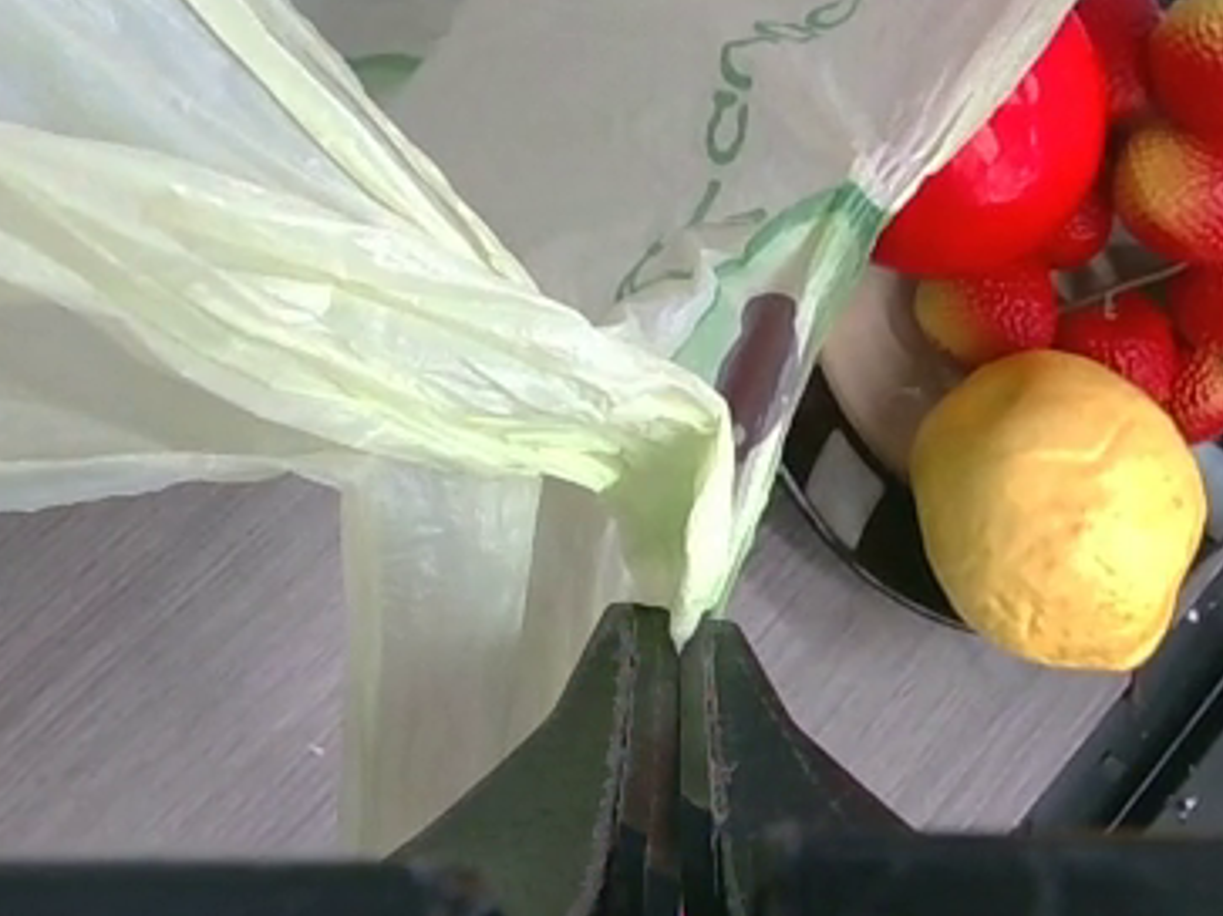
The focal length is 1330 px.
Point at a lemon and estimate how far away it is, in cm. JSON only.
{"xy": [1062, 503], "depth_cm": 30.7}
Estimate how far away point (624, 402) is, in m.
0.139
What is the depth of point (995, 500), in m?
0.308
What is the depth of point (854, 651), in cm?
38.3
